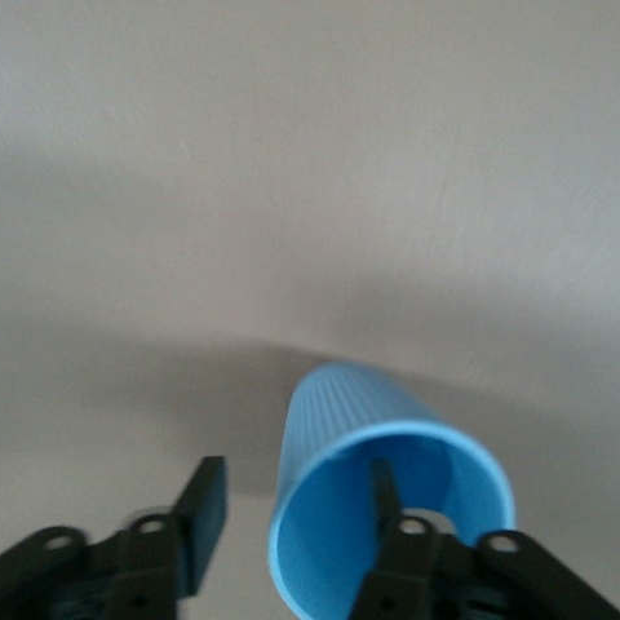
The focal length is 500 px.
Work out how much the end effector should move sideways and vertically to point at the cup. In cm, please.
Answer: right 1.9 / up 3.0
